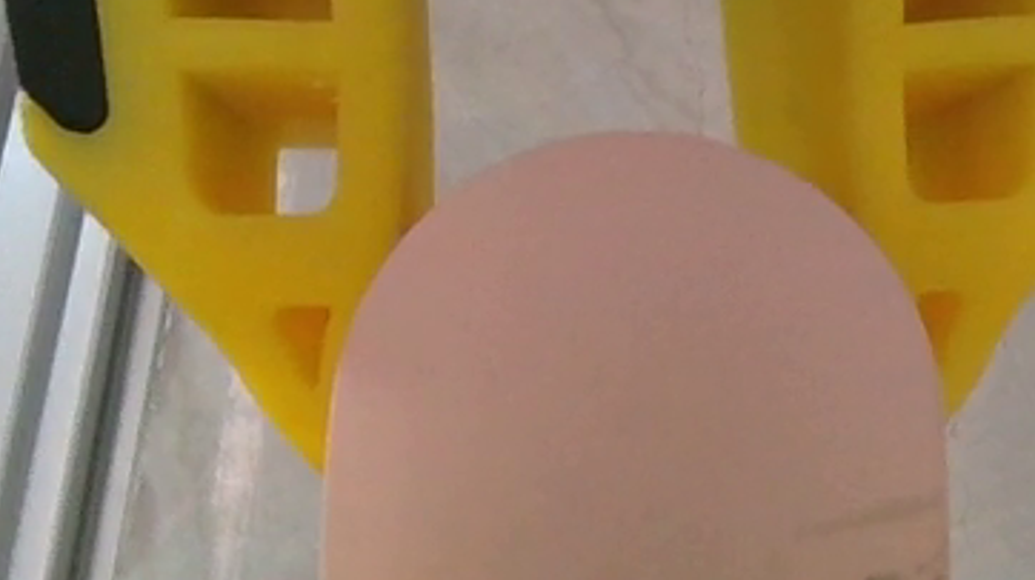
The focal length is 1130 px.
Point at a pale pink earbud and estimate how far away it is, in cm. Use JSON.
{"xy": [639, 498], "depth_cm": 6.9}
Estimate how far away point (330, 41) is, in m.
0.076
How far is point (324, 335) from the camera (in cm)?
8.3
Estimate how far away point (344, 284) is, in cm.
8.0
